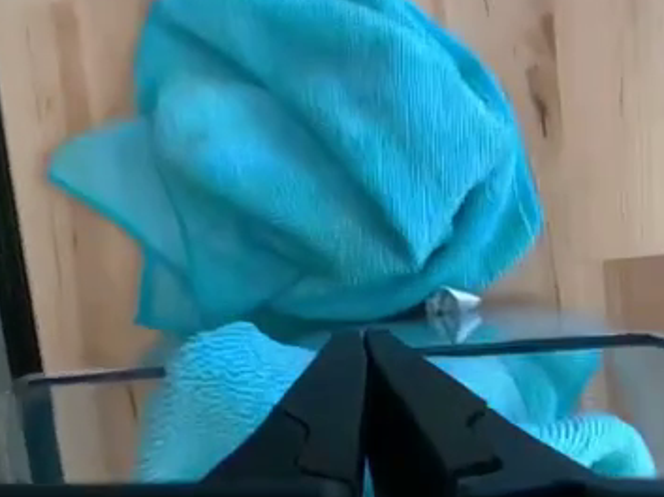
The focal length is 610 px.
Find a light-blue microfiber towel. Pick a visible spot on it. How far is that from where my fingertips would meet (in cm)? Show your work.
Where the fingertips would meet: pixel (370, 355), depth ≈ 10.9 cm
Light-blue microfiber towel: pixel (313, 181), depth ≈ 24.1 cm
Ahead = object depth - fingertip depth = 24.1 - 10.9 = 13.2 cm
Right of the fingertips ≈ -1.0 cm
Down from the fingertips ≈ -4.6 cm
Distance = √(ahead² + right² + down²) = √(13.2² + (-1.0)² + (-4.6)²) = 14.0 cm
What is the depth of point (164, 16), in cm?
28.4
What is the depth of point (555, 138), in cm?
26.4
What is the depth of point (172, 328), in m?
0.309
